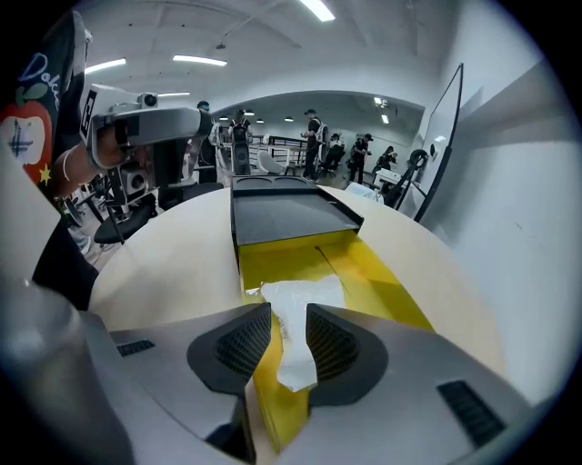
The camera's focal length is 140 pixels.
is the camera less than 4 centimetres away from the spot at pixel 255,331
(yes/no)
No
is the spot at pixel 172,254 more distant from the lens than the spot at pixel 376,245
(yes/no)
No
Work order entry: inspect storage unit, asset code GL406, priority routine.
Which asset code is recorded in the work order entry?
The recorded asset code is GL406.
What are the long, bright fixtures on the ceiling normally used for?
Lighting the room
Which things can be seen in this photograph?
In view are a gripper, a yellow box with a dark lid, a piece of white material, a pale table, several people, chairs and ceiling lights.
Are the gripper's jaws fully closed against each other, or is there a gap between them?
The gripper is partly open, with a gap between its two jaws.
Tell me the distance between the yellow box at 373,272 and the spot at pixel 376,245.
14.4 centimetres
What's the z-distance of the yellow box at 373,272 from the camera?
18.6 centimetres
